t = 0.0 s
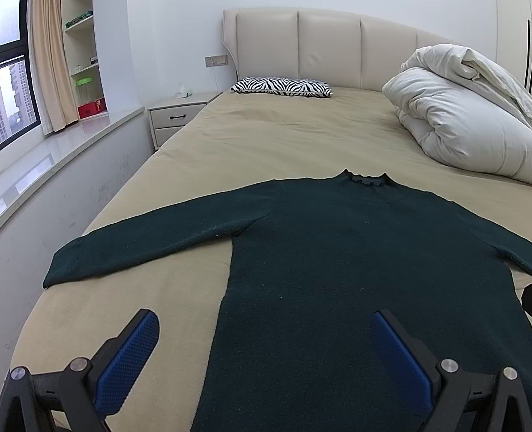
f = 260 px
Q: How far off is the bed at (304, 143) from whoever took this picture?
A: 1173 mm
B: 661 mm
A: B
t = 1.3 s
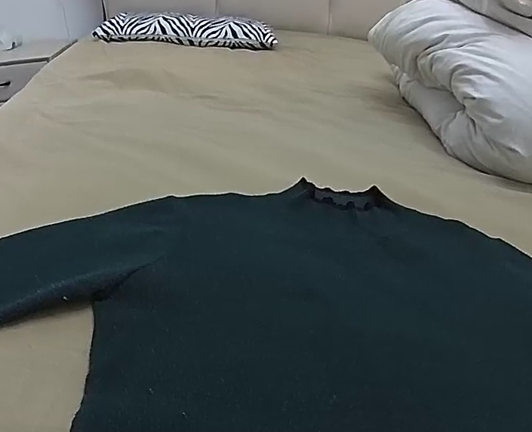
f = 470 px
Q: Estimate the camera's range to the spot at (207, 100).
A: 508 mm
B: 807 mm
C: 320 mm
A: B
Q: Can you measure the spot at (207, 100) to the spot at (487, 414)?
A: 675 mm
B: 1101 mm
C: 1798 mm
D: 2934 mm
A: A
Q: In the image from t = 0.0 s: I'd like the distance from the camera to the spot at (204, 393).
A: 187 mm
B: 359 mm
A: A
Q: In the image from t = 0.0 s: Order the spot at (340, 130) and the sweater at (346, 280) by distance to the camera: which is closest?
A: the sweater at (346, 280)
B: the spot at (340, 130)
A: A
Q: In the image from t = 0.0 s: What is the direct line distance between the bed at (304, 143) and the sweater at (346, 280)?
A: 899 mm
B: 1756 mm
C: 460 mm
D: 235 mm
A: C
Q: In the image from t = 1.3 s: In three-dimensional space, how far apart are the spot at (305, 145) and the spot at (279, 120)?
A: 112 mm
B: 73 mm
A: A
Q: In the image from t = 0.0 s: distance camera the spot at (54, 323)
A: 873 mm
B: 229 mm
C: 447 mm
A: B
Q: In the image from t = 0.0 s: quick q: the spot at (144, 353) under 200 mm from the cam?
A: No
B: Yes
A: B
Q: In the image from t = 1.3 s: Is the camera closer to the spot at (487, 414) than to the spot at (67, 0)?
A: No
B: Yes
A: B
